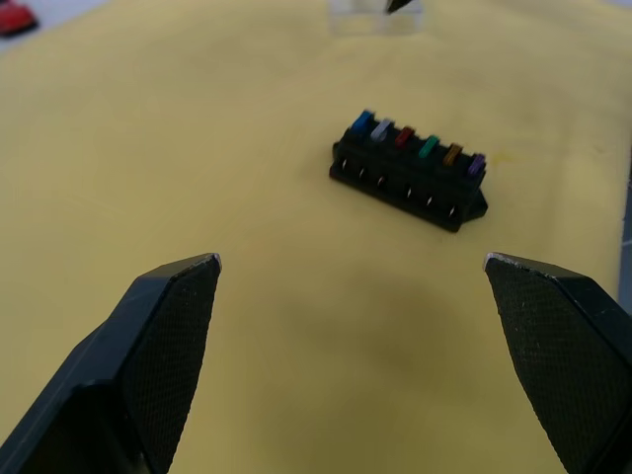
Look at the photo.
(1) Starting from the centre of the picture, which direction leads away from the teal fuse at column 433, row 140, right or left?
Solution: left
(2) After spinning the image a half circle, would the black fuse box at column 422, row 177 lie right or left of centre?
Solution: left
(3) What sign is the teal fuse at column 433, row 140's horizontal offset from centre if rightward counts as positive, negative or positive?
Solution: positive
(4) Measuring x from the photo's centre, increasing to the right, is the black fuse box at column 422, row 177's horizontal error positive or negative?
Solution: positive
